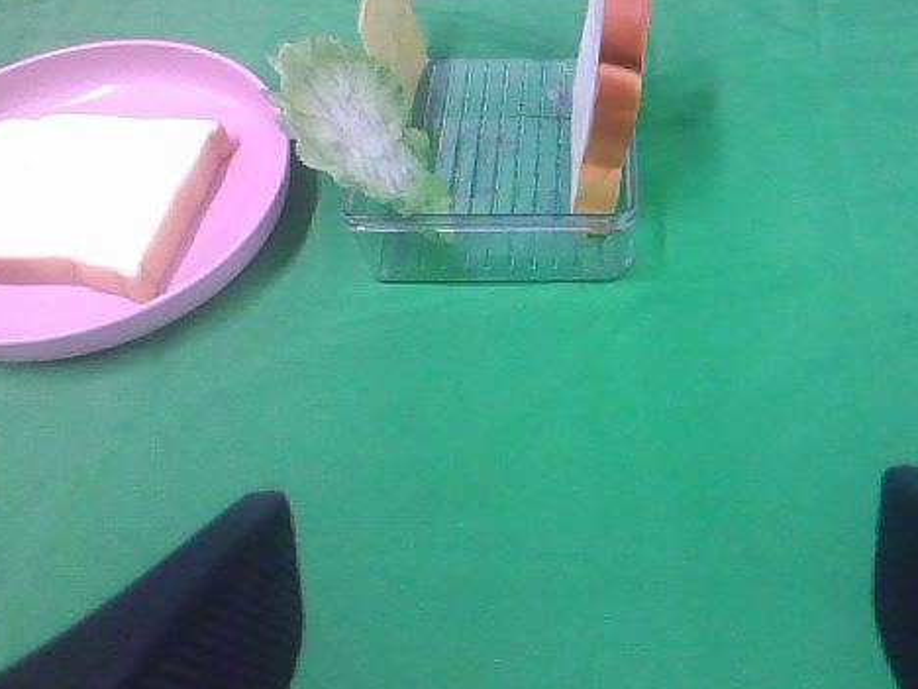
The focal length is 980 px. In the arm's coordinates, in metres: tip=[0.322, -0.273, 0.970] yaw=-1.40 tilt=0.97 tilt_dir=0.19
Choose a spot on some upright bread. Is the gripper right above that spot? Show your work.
Upright bread: pixel (612, 71)
Spot straight below the gripper: below the image
Gap right in the image ~ 0.018 m
Gap up in the image ~ 0.264 m
Image right, in the arm's axes = (cos(yaw), sin(yaw)) = (cos(-1.40), sin(-1.40)) = (0.170, -0.985)
Image up, in the arm's axes = (-sin(yaw), cos(yaw)) = (0.985, 0.170)
Move = gap right * image right + gap up * image up = 0.018 * (0.170, -0.985) + 0.264 * (0.985, 0.170) = (0.263, 0.027) m
Target = tip + move = (0.322, -0.273) + (0.263, 0.027) = (0.585, -0.246) m
Distance to move = sqrt(0.263**2 + 0.027**2) = 0.264 m
Lined up (within 0.02 m)? 0.264 >= 0.02, so no
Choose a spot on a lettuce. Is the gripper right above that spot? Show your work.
Lettuce: pixel (354, 124)
Spot straight below the gripper: below the image
Gap right in the image ~ -0.099 m
Gap up in the image ~ 0.276 m
Image right, in the arm's axes = (cos(yaw), sin(yaw)) = (cos(-1.40), sin(-1.40)) = (0.170, -0.985)
Image up, in the arm's axes = (-sin(yaw), cos(yaw)) = (0.985, 0.170)
Move = gap right * image right + gap up * image up = -0.099 * (0.170, -0.985) + 0.276 * (0.985, 0.170) = (0.255, 0.144) m
Target = tip + move = (0.322, -0.273) + (0.255, 0.144) = (0.577, -0.129) m
Distance to move = sqrt(0.255**2 + 0.144**2) = 0.293 m
Lined up (within 0.02 m)? 0.293 >= 0.02, so no
